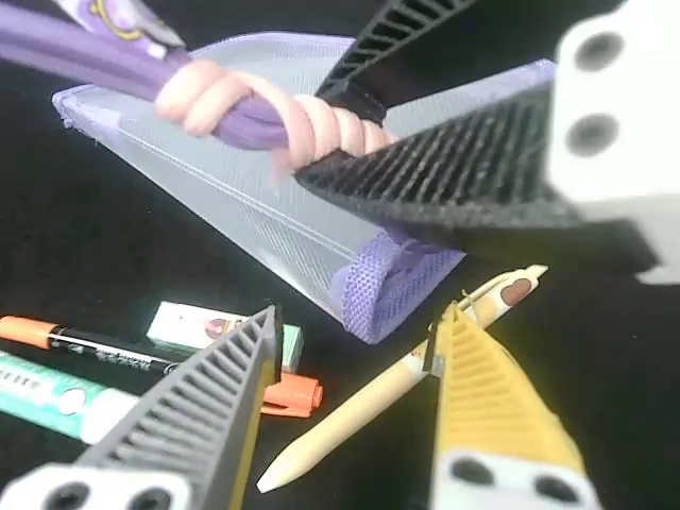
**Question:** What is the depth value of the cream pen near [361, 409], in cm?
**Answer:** approximately 17.2 centimeters

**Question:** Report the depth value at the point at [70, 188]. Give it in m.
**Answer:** approximately 0.277 meters

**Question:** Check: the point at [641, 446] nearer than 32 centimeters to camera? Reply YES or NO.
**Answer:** YES

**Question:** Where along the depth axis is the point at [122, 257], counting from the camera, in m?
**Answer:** approximately 0.245 meters

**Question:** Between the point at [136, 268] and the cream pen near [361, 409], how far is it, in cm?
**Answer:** approximately 13.6 centimeters

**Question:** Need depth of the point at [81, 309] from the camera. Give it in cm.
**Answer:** approximately 23.0 centimeters

